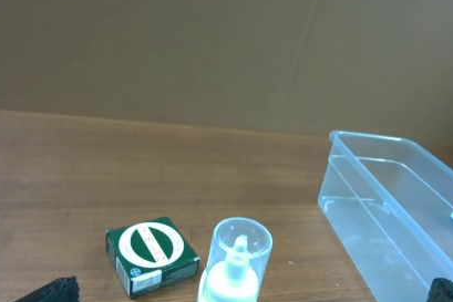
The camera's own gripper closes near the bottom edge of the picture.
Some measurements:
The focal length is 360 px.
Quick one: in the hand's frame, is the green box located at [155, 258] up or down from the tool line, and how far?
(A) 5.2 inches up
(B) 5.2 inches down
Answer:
(B)
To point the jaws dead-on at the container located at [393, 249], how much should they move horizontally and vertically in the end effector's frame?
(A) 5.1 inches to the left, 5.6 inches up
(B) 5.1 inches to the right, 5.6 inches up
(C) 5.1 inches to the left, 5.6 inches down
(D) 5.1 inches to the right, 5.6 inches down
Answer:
(D)
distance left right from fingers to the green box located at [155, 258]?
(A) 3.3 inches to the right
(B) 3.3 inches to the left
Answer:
(B)
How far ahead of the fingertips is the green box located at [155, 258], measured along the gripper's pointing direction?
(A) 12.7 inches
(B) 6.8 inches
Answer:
(B)
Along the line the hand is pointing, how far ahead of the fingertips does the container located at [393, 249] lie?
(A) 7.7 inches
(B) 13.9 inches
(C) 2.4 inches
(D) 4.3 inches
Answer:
(A)
